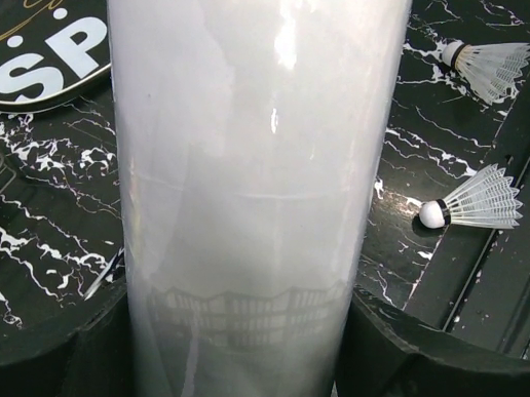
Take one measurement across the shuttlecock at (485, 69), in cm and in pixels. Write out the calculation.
Actual size ≈ 5.7 cm
Edges: (484, 100), (486, 45)
Size in the image = √((486 - 484)² + (100 - 45)²) = 55 px
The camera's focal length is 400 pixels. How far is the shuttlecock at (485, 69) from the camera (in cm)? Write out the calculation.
Distance = focal length × actual size / size in the image = 400 × 5.7 / 55 = 41.5 cm
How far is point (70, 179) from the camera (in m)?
0.466
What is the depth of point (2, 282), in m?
0.431
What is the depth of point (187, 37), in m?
0.068
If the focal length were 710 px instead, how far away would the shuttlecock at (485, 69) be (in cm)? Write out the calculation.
Distance = focal length × actual size / size in the image = 710 × 5.7 / 55 = 73.6 cm
